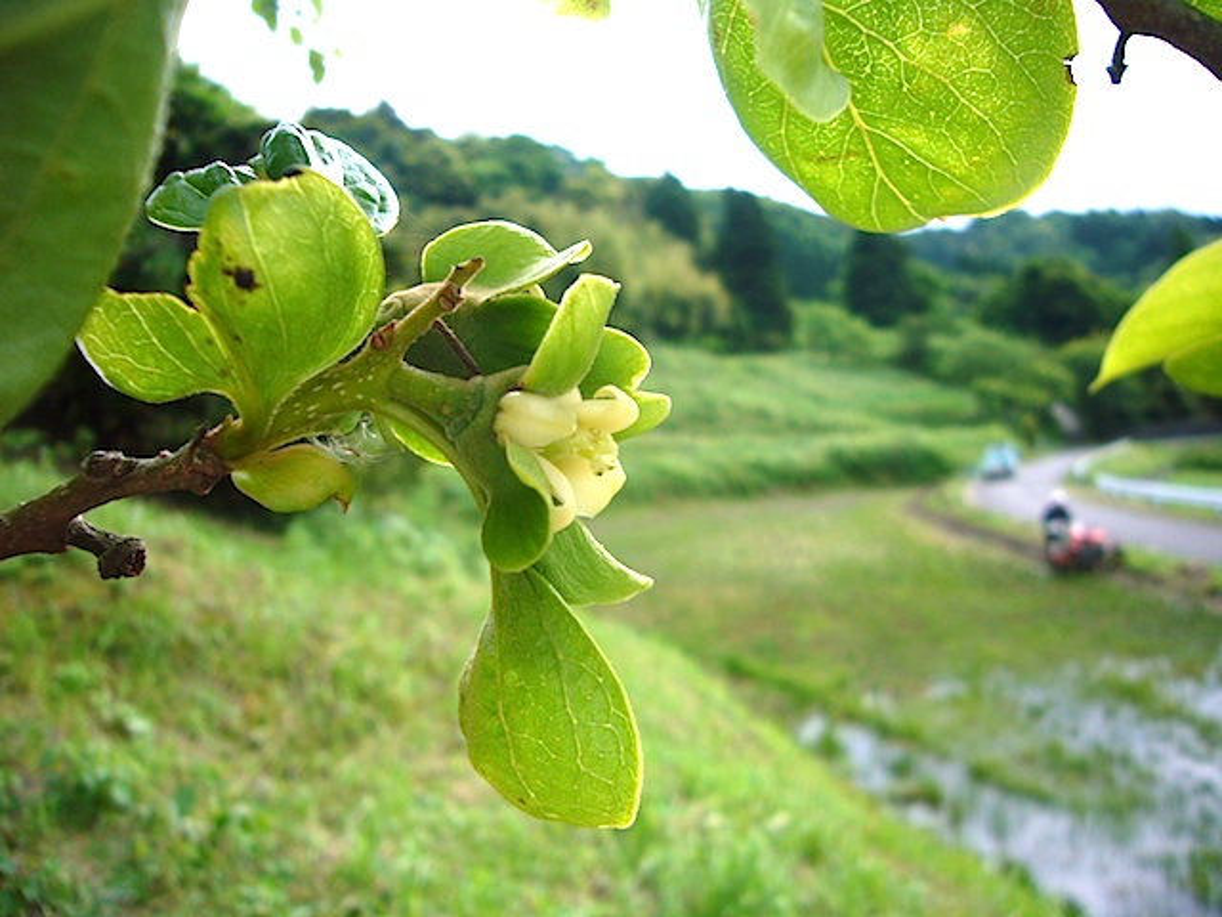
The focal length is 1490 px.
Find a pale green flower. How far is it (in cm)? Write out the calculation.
Location: (569, 446)
Opposite edges: (524, 390), (610, 501)
Apparent size = √((610 - 524)² + (501 - 390)²) = 140 px
True size ≈ 2.0 cm
Distance = focal length · true size / apparent size = 1490 · 2.0 / 140 = 21.3 cm
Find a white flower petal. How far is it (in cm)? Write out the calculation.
Location: (533, 419)
Opposite edges: (497, 415), (575, 423)
Apparent size = √((575 - 497)² + (423 - 415)²) = 78 px
True size ≈ 1.1 cm
Distance = focal length · true size / apparent size = 1490 · 1.1 / 78 = 21.0 cm
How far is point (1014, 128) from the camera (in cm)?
21.8
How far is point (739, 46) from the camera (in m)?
0.217
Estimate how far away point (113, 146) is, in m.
0.198
